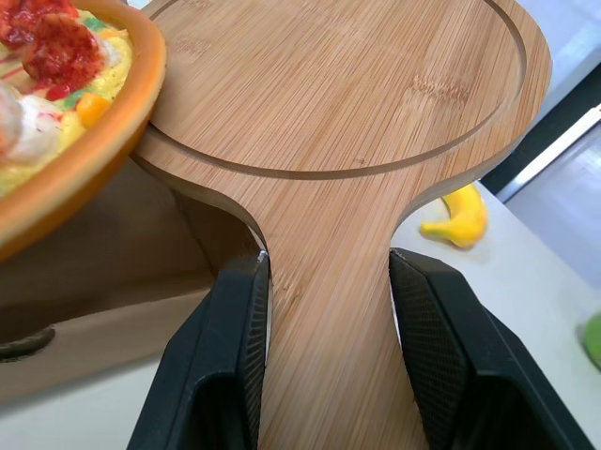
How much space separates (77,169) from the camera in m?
0.10

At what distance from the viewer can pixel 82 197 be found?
0.11m

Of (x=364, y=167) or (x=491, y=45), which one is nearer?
(x=364, y=167)

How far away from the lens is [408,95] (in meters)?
0.14

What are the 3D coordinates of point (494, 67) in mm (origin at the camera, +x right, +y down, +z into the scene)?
(78, -64, 148)

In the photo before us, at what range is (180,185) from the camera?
0.12 metres

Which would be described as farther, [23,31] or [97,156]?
[23,31]

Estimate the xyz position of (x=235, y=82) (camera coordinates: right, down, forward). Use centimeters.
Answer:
(-2.7, -5.9, 14.9)

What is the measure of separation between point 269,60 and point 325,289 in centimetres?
10.8

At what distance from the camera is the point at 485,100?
13.7 centimetres

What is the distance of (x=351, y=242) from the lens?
10.4 cm

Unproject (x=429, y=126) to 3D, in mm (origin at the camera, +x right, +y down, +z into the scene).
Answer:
(45, -36, 130)

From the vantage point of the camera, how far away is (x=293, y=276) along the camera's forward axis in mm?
99

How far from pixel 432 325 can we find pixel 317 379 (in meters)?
0.03

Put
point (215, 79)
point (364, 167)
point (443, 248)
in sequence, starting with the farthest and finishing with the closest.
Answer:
point (443, 248), point (215, 79), point (364, 167)

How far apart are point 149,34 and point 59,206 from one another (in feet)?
0.27

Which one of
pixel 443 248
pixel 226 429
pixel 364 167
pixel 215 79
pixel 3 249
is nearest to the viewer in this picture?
pixel 226 429

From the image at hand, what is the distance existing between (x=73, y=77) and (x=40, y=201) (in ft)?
0.19

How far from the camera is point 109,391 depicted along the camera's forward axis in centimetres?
13.9

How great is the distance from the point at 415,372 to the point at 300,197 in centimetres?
6.0

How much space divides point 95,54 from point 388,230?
0.12 meters

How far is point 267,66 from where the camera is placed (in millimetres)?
154

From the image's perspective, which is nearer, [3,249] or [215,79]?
[3,249]
